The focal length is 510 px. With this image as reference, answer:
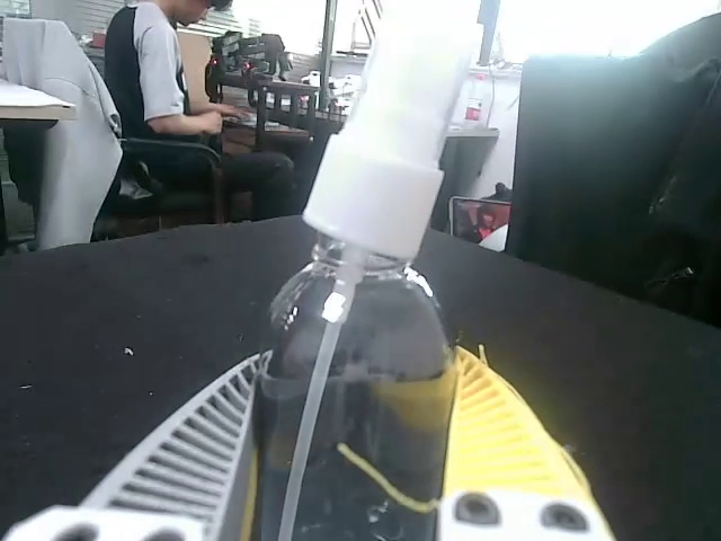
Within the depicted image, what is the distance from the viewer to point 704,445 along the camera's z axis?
11.84 inches

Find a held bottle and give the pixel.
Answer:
(361, 327)

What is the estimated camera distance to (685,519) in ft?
0.790
